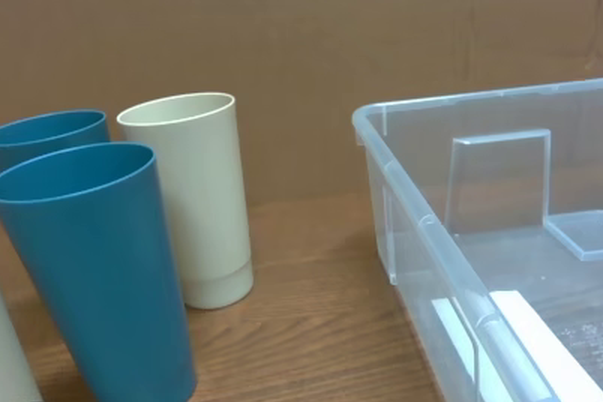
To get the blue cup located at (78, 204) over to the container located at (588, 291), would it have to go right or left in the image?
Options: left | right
right
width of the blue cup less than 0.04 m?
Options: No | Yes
No
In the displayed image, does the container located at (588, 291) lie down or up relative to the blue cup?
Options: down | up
down
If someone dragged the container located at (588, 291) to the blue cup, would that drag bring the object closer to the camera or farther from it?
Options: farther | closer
closer
